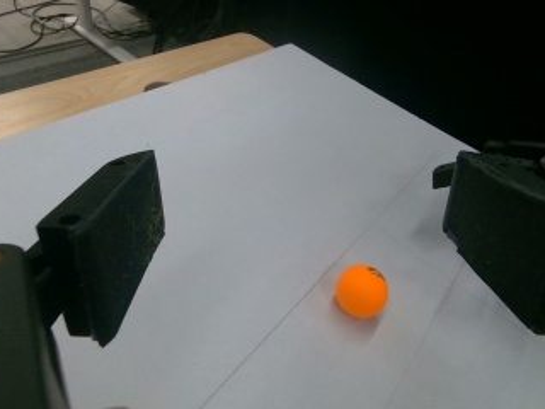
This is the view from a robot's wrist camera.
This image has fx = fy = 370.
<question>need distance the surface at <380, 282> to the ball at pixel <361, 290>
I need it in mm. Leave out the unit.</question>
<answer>17</answer>
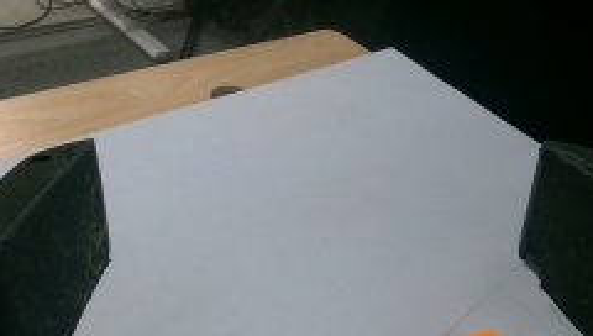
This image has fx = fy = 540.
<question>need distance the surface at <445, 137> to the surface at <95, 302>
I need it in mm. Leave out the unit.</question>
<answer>409</answer>
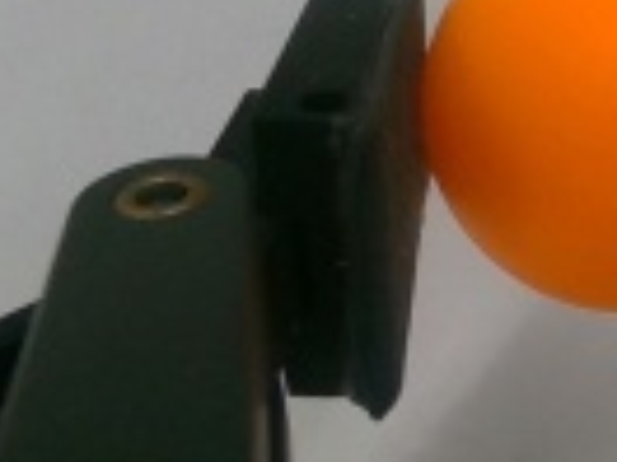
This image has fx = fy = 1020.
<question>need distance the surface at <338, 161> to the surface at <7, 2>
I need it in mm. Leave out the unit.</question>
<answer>129</answer>
